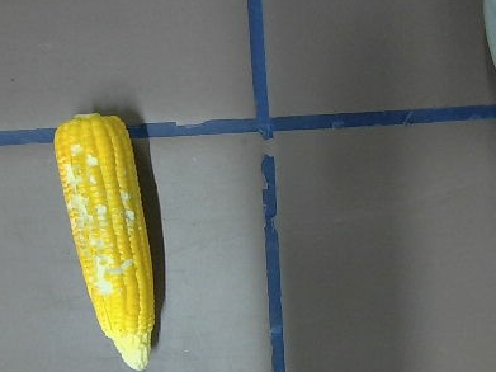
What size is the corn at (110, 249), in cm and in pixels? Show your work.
Real size ~ 18.1 cm
Opposite edges: (87, 116), (132, 368)
Size in pixels = sqrt((132 - 87)**2 + (368 - 116)**2) = 256 px
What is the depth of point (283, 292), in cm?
44.8
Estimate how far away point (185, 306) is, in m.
0.449
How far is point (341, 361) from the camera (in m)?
0.460
